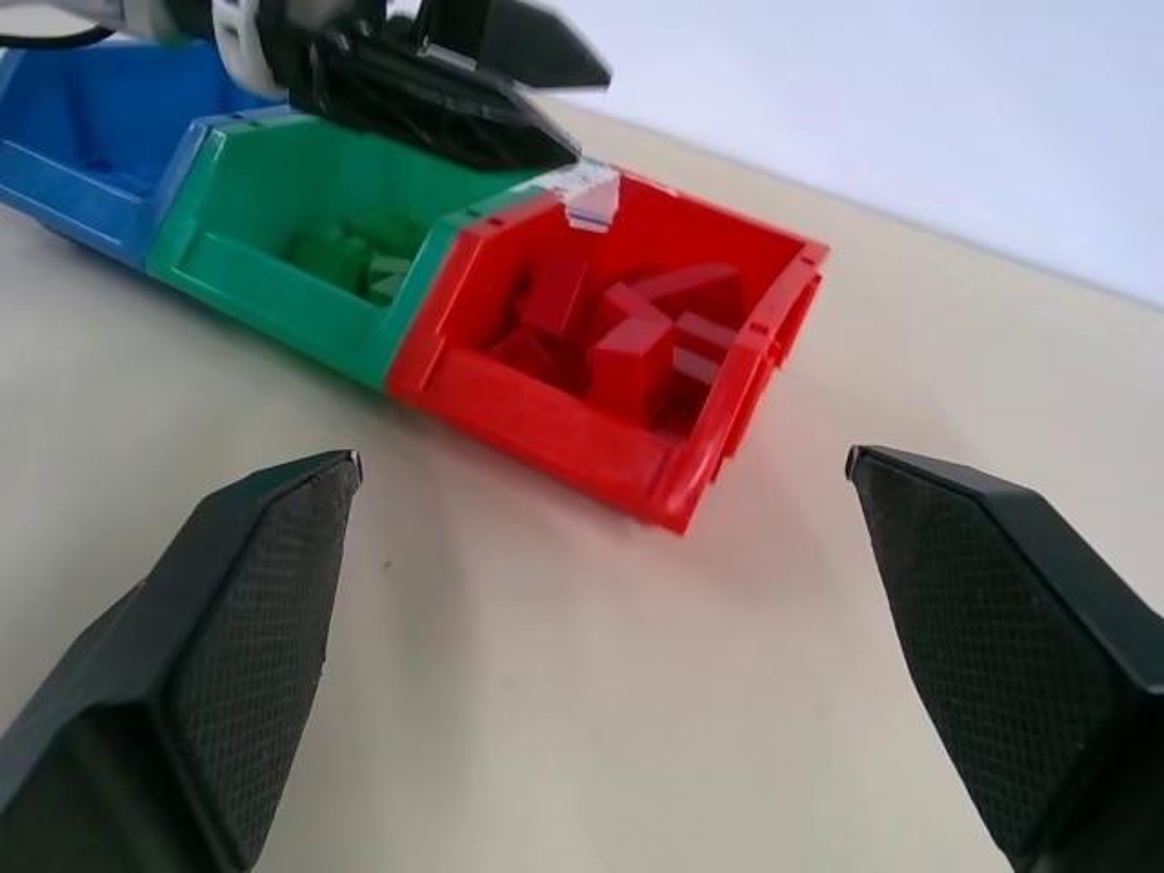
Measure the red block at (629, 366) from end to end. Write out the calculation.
True size: about 3.9 cm
Opposite edges: (624, 417), (634, 319)
Size in pixels = sqrt((634 - 624)^2 + (417 - 319)^2) = 99 px
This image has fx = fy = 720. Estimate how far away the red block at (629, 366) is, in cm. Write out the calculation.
Depth = focal length * true size / size in pixels = 720 * 3.9 / 99 = 28.4 cm
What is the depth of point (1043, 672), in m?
0.064
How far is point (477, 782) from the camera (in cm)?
17.8
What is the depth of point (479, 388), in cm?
26.2
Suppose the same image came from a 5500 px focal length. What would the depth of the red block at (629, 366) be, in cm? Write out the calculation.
Depth = focal length * true size / size in pixels = 5500 * 3.9 / 99 = 216.7 cm
